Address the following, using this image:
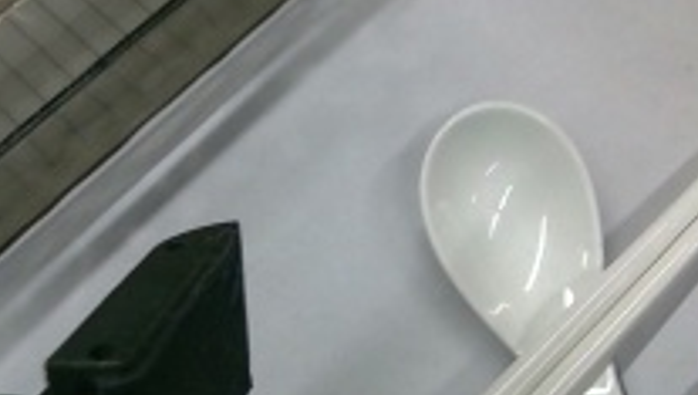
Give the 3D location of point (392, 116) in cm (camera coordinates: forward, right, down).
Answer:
(20.8, 1.3, -2.3)

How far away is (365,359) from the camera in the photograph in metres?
0.180

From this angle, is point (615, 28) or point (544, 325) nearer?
point (544, 325)

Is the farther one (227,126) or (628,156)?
(227,126)

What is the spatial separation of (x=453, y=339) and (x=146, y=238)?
0.087 metres

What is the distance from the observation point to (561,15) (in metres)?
0.214

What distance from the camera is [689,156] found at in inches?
7.47

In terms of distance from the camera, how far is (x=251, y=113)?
0.704 feet

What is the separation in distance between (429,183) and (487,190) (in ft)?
0.048

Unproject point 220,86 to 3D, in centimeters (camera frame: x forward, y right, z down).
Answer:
(22.0, -3.7, -3.2)

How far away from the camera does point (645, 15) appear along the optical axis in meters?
0.210

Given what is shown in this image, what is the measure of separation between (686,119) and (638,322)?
6.1cm

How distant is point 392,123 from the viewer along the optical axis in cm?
20.7

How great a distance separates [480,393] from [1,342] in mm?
123

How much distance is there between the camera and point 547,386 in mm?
162

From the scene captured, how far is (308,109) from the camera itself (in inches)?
8.37

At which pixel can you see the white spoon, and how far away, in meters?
[514, 217], 0.178 meters

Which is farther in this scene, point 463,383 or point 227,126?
point 227,126

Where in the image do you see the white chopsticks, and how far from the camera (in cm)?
(645, 268), 17.8 cm
